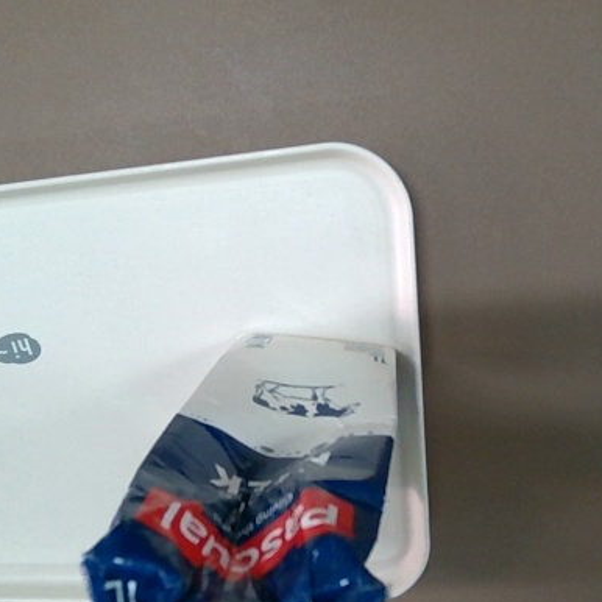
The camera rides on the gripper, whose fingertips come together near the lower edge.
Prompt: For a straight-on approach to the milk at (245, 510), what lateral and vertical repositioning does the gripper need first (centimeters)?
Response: 0.1 to the left, 3.1 up

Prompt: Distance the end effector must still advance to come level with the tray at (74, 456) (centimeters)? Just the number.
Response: 15.7

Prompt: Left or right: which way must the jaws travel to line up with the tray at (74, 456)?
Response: left

